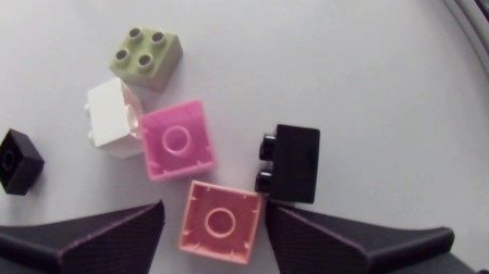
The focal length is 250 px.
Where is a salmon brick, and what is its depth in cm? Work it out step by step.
Position in the image: (220, 226)
Endpoints: (185, 215), (256, 230)
Apparent size = sqrt((256 - 185)^2 + (230 - 215)^2) = 73 px
True size ≈ 3.2 cm
Distance = focal length * true size / apparent size = 250 * 3.2 / 73 = 11.0 cm
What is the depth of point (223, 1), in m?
0.155
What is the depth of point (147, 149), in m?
0.113
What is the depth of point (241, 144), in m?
0.131
